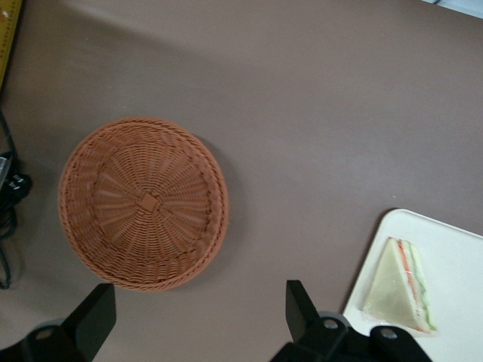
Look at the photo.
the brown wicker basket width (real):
290 millimetres
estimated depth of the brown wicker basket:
528 millimetres
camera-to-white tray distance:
512 millimetres
